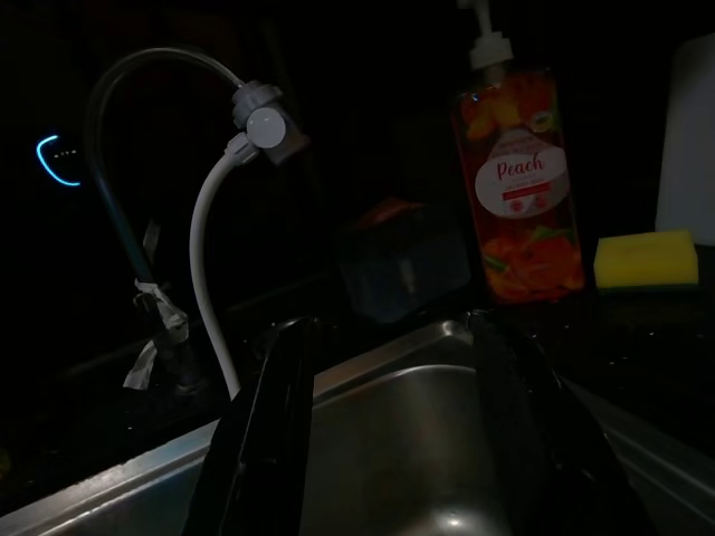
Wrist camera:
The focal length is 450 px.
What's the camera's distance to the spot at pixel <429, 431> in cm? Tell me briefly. Close to 46.7 cm.
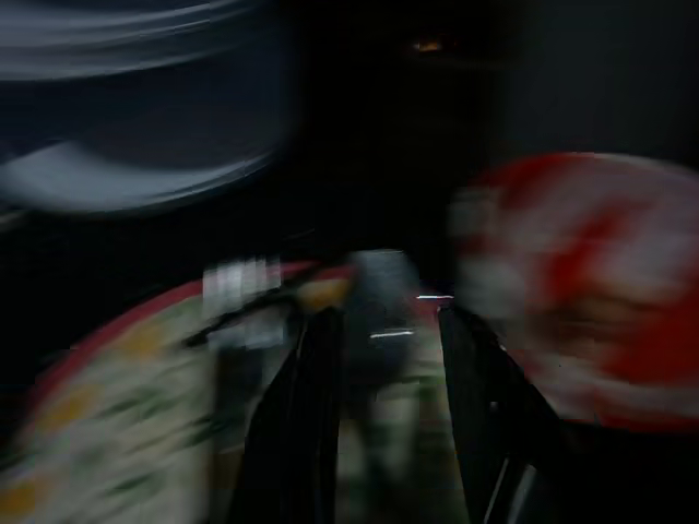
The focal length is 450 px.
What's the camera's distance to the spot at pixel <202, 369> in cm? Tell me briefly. Close to 19.6 cm.
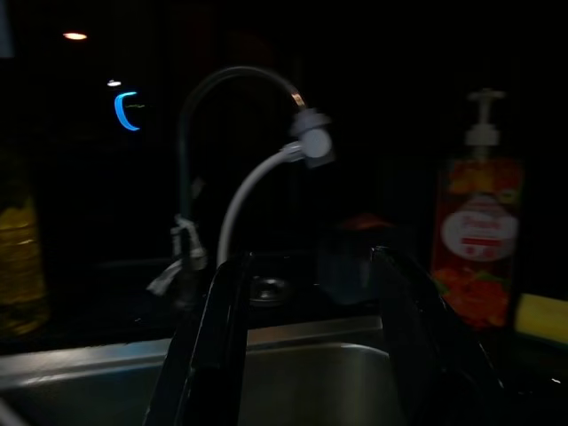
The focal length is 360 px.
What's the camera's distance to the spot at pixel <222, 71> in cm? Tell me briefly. Close to 40.8 cm.
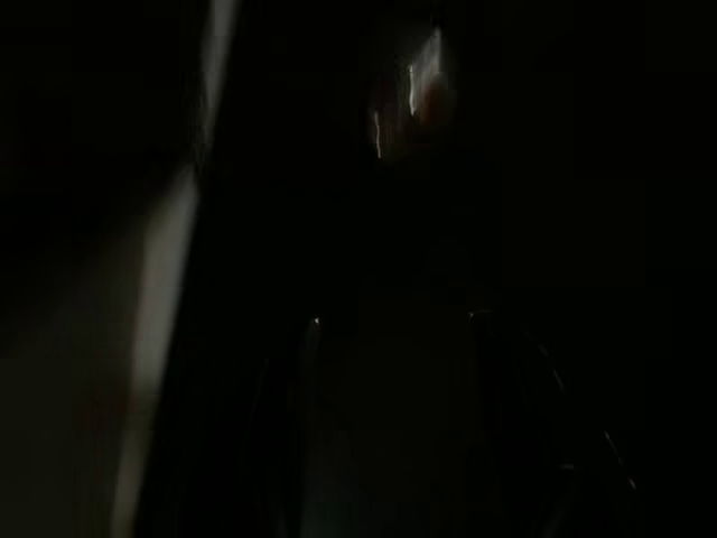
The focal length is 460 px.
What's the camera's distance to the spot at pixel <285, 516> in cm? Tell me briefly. Close to 8.0 cm.
